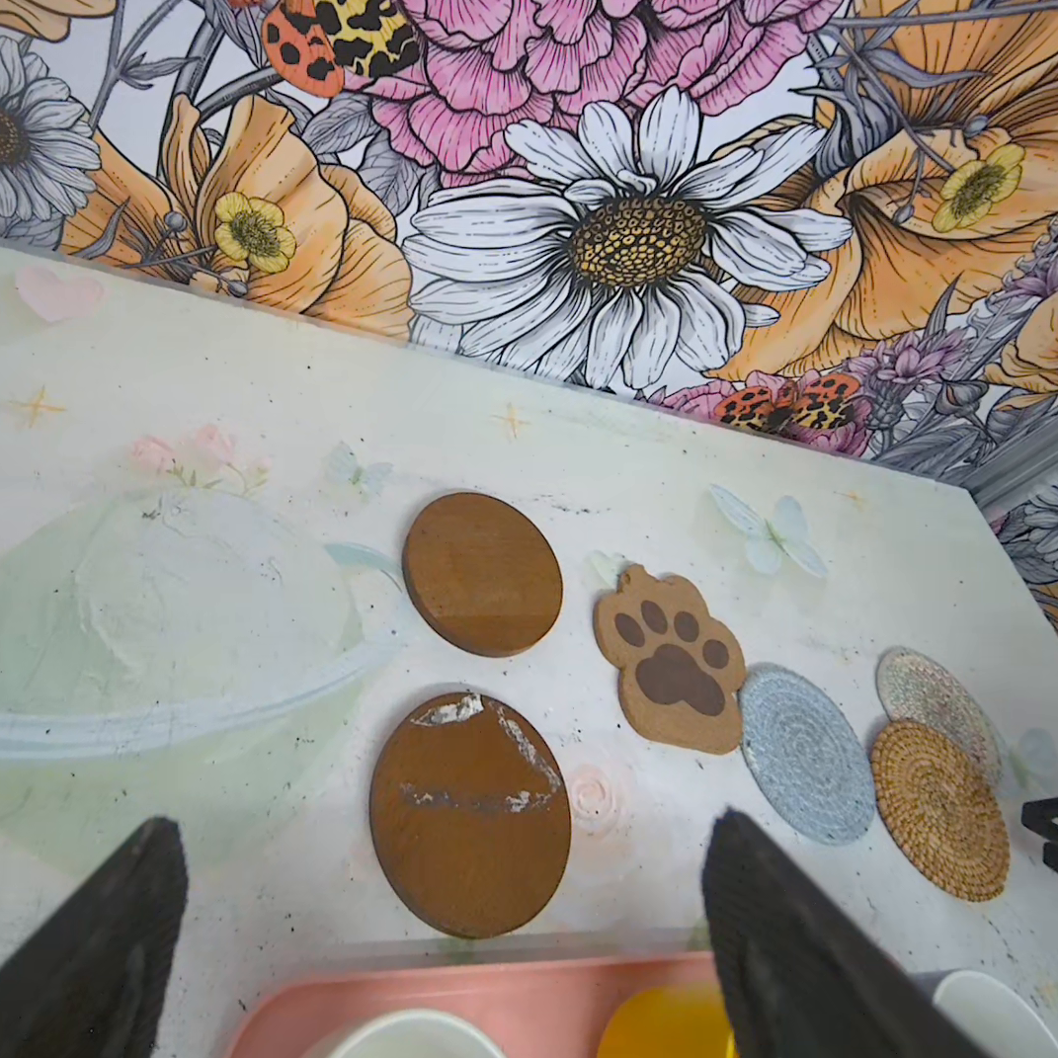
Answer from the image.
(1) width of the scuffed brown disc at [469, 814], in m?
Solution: roughly 0.108m
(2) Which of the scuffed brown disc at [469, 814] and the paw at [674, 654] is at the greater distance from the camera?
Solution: the paw
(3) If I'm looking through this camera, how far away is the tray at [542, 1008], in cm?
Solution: roughly 31.2cm
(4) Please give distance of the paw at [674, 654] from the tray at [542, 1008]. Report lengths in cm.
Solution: roughly 21.8cm
